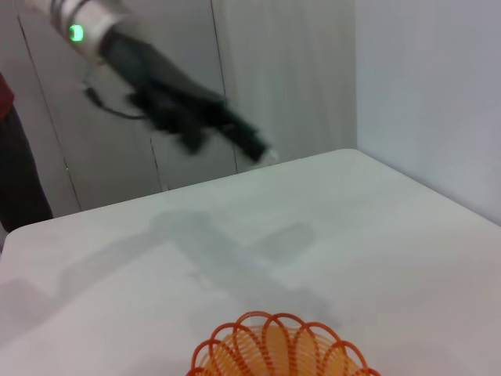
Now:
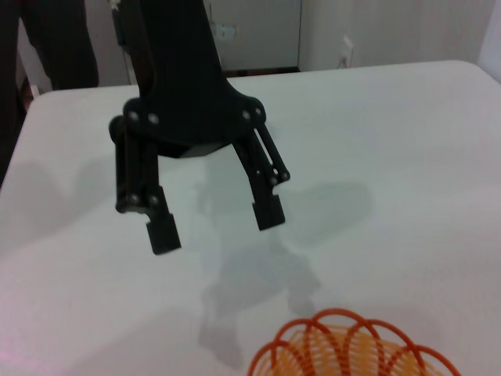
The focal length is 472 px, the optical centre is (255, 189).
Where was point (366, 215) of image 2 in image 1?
[283, 265]
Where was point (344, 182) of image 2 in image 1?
[265, 246]
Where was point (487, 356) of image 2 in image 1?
[377, 339]
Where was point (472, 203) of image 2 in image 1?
[361, 242]
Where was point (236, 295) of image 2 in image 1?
[188, 338]
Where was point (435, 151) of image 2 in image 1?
[332, 213]
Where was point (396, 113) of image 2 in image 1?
[301, 193]
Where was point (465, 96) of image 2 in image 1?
[352, 172]
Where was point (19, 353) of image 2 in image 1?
out of view
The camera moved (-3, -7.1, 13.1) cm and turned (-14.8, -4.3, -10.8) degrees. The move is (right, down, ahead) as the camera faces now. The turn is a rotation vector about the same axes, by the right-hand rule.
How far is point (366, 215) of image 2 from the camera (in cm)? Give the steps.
In image 1: (283, 265)
Lens distortion: small
Without the rotation = (283, 265) rotated by (14.8, 4.3, 10.8) degrees = (315, 150)
Disparity in y = 150 − 215 = -65 px
Pixels from centre = 150 − 189 = -39 px
Depth = (focal length × move down − pixels from centre × move ahead) ÷ disparity = (472 × (-7.1) − (-39) × 13.1) ÷ (-65) = (-3351.2 − (-510.9)) ÷ (-65) = -2840.3 ÷ (-65) = 43.7 cm
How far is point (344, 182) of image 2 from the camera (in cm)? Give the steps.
In image 1: (265, 246)
Lens distortion: small
Without the rotation = (265, 246) rotated by (14.8, 4.3, 10.8) degrees = (301, 128)
Disparity in y = 128 − 182 = -54 px
Pixels from centre = 128 − 189 = -61 px
Depth = (focal length × move down − pixels from centre × move ahead) ÷ disparity = (472 × (-7.1) − (-61) × 13.1) ÷ (-54) = (-3351.2 − (-799.1)) ÷ (-54) = -2552.1 ÷ (-54) = 47.3 cm
